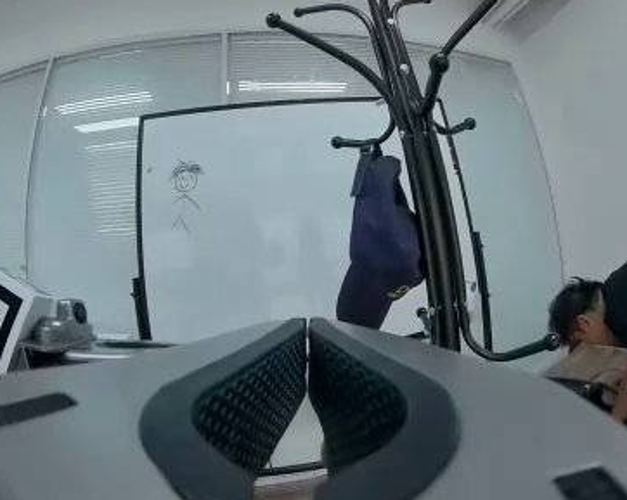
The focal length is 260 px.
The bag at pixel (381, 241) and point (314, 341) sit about 23 centimeters from each other.
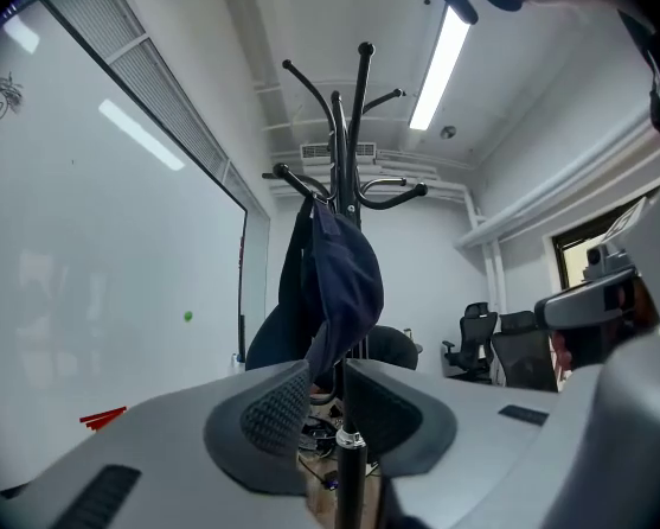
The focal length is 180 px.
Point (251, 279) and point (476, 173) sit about 361 centimeters from each other.
